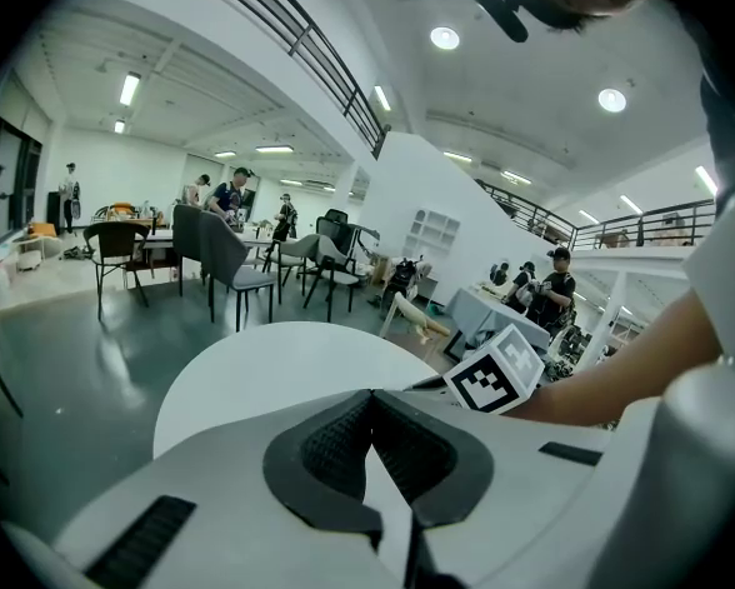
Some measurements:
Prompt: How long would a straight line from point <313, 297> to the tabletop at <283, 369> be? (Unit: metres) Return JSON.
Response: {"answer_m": 2.27}

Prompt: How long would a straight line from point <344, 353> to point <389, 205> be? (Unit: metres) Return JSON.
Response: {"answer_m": 4.46}

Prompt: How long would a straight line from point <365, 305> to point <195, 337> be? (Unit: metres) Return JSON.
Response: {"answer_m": 2.14}

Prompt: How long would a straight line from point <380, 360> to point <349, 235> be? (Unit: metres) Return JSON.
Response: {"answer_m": 2.88}

